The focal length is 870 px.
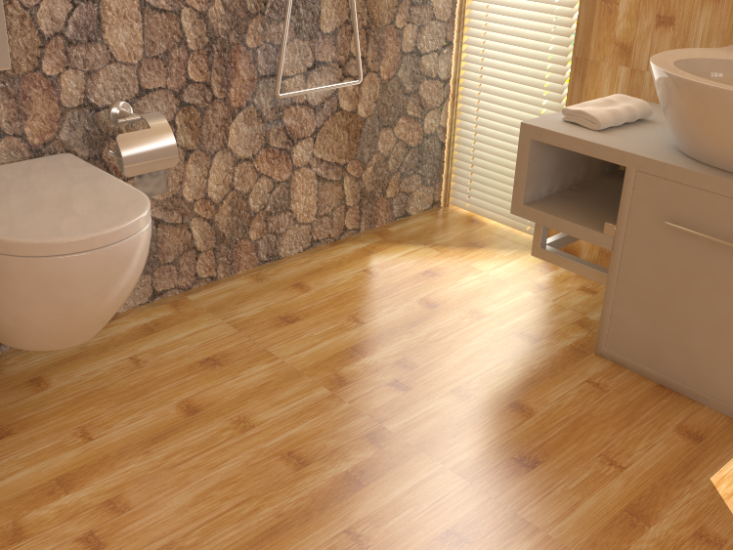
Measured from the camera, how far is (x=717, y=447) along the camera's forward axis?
6.58ft

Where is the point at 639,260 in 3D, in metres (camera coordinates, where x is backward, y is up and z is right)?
(-2.18, 0.04, 0.68)

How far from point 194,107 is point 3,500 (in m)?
1.12

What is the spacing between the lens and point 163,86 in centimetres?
226

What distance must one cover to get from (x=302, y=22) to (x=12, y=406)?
1316 mm

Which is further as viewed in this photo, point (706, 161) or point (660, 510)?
point (706, 161)

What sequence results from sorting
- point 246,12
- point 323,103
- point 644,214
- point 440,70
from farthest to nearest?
point 440,70, point 323,103, point 246,12, point 644,214

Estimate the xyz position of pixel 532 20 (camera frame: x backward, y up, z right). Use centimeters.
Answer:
(-278, 82, 53)

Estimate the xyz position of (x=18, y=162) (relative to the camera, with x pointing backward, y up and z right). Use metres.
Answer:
(-2.05, 0.27, -0.83)

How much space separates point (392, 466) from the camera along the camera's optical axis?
1897 millimetres

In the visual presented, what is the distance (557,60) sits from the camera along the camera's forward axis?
2766 mm

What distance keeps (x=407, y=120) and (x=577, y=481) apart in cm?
149

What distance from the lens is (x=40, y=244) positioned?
1.65 m

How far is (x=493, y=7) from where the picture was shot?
114 inches

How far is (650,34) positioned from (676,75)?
2.01ft

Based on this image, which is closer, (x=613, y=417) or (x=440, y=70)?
(x=613, y=417)

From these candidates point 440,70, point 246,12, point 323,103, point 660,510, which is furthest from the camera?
point 440,70

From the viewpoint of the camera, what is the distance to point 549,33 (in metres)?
2.74

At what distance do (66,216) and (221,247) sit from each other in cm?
84

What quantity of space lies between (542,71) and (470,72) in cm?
31

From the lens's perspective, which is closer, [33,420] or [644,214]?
[33,420]

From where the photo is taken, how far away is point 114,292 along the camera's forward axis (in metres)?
1.82

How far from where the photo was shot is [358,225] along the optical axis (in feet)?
9.77
